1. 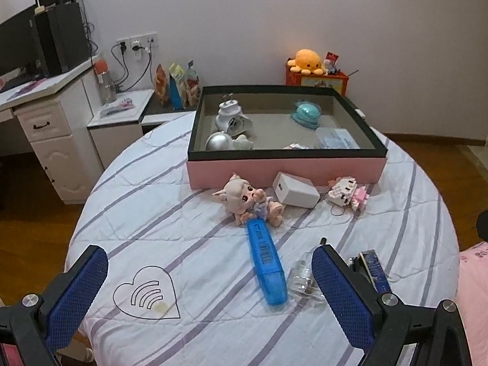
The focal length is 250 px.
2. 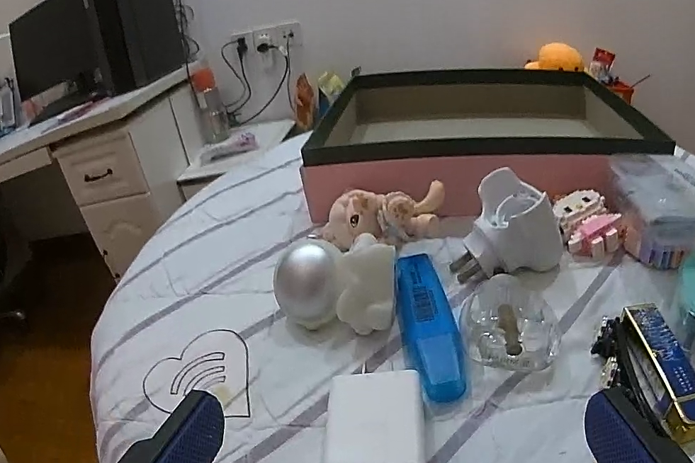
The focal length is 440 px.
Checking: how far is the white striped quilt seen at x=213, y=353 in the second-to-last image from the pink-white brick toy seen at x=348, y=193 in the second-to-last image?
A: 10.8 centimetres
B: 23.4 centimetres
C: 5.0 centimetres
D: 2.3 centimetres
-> B
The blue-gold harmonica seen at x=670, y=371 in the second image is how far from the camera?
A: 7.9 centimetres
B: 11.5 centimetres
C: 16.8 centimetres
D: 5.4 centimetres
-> C
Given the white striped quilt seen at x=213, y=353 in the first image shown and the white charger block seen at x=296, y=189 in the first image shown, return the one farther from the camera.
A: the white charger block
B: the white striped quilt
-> A
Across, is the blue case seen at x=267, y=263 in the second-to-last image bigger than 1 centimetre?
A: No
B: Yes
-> B
